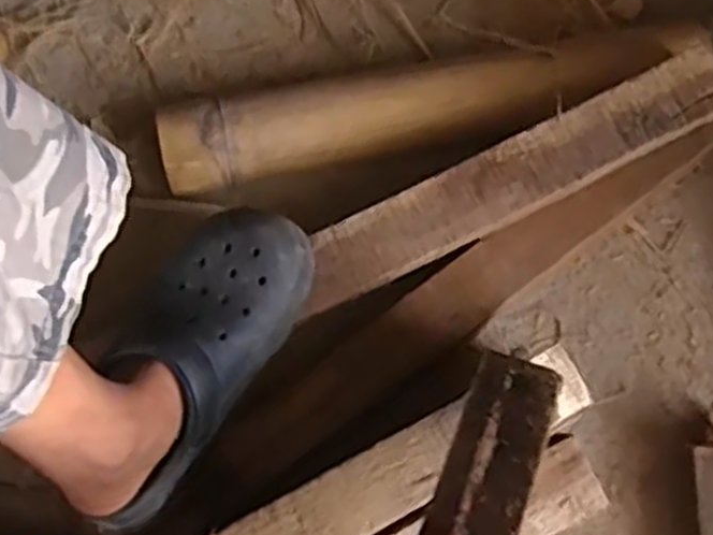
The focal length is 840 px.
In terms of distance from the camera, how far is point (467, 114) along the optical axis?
811 mm

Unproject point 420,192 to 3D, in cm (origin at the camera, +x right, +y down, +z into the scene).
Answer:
(5.6, -6.6, 73.7)

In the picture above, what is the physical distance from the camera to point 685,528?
726 millimetres

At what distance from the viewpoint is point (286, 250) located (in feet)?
2.121

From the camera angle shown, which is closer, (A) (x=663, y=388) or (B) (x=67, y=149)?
(B) (x=67, y=149)

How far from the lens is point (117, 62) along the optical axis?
86.3cm

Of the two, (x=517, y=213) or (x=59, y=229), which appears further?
(x=517, y=213)

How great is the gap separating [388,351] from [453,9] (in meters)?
0.396

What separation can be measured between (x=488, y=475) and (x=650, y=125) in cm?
36.8

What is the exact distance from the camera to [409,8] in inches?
35.09

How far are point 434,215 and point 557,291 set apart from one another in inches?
5.95

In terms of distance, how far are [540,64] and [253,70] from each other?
290 millimetres

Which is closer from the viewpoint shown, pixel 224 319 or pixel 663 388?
pixel 224 319

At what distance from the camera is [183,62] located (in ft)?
2.830

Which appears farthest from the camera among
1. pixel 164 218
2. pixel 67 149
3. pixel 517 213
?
pixel 164 218

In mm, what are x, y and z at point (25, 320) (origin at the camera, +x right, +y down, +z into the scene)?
(-182, 29, 459)

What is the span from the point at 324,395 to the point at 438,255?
15.8 centimetres

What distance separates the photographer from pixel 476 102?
2.653 feet

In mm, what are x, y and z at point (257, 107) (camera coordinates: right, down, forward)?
(-94, -150, 789)

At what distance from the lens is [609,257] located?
0.803 m

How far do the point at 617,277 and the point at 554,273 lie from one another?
0.201 ft

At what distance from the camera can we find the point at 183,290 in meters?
0.659

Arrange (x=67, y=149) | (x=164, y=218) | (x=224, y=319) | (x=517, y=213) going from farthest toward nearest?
(x=164, y=218)
(x=517, y=213)
(x=224, y=319)
(x=67, y=149)
